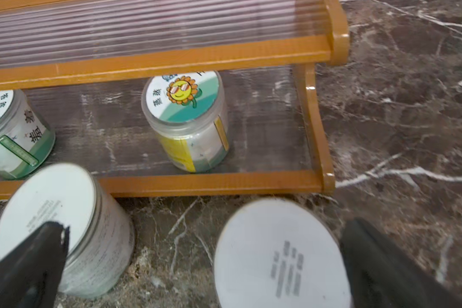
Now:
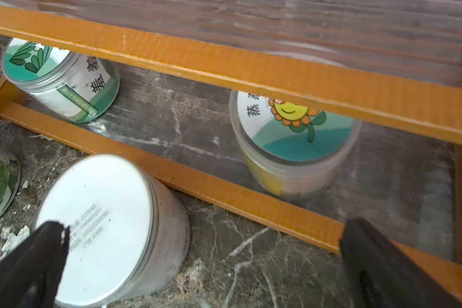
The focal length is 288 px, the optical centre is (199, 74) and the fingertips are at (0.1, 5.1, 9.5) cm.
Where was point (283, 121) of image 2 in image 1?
[177, 102]
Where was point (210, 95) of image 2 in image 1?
[136, 123]
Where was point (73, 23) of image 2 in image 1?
[14, 70]
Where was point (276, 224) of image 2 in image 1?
[197, 189]
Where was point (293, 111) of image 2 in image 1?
[182, 94]
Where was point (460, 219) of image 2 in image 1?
[309, 146]
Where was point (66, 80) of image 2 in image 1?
[7, 131]
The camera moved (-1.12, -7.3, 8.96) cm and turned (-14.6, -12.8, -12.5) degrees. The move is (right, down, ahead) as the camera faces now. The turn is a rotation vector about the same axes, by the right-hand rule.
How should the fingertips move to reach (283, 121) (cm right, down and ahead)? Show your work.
Match in image 1: (177, 102)
Lens distortion: small
Corrected for the turn = (177, 102) rotated by (14.6, 12.8, 12.5) degrees = (244, 30)
Disparity in y = 30 - 121 = -91 px
Pixels from centre = 30 - 74 = -44 px
Depth = (focal length · move down - pixels from centre · move ahead) / disparity = (288 · (-7.3) - (-44) · 8.96) / (-91) = (-2102.4 - (-394.24)) / (-91) = -1708.16 / (-91) = 18.8 cm
Right of the camera ≈ 5.5 cm
Down from the camera ≈ 2.9 cm
From the fingertips = (right, down, depth) - fingertips = (5.5, 2.9, 18.8) - (0.1, 5.1, 9.5) = (5.4, -2.2, 9.3) cm
Between the fingers? no
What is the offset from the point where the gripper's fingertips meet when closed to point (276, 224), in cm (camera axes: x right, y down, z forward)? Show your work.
Match in image 1: (197, 189)
Lens distortion: small
Corrected for the turn = (197, 189) rotated by (14.6, 12.8, 12.5) degrees = (244, 115)
Disparity in y = 115 - 224 = -109 px
Pixels from centre = 115 - 74 = 41 px
Depth = (focal length · move down - pixels from centre · move ahead) / disparity = (288 · (-7.3) - 41 · 8.96) / (-109) = (-2102.4 - 367.36) / (-109) = -2469.76 / (-109) = 22.7 cm
Right of the camera ≈ 6.1 cm
Down from the camera ≈ 11.1 cm
From the fingertips = (right, down, depth) - fingertips = (6.1, 11.1, 22.7) - (0.1, 5.1, 9.5) = (6.0, 6.0, 13.2) cm
Between the fingers? no
